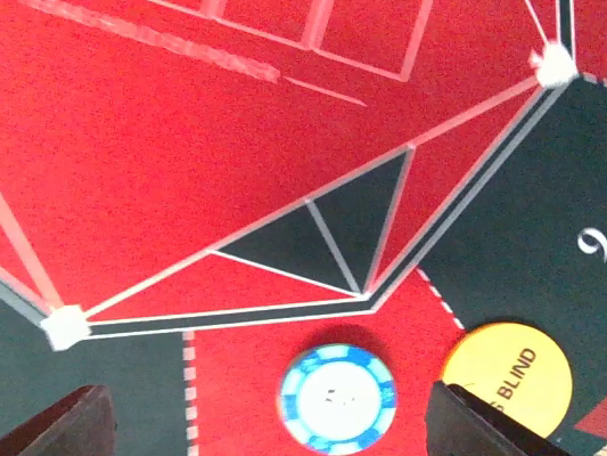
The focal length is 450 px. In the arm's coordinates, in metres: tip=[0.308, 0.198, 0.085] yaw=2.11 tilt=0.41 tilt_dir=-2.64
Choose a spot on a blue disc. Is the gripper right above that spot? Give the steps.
Blue disc: pixel (336, 401)
Where the gripper would land: (265, 337)
Error right in the picture ~ 0.025 m
Error up in the picture ~ -0.021 m
Picture right, in the arm's axes = (cos(yaw), sin(yaw)) = (cos(2.11), sin(2.11)) = (-0.513, 0.858)
Picture up, in the arm's axes = (-sin(yaw), cos(yaw)) = (-0.858, -0.513)
Move = error right * picture right + error up * picture up = 0.025 * (-0.513, 0.858) + (-0.021) * (-0.858, -0.513) = (0.005, 0.032) m
Goal = tip + move = (0.308, 0.198) + (0.005, 0.032) = (0.313, 0.230) m
Length of the move = sqrt(0.005**2 + 0.032**2) = 0.032 m
Lined up (within 0.02 m)? 0.032 >= 0.02, so no
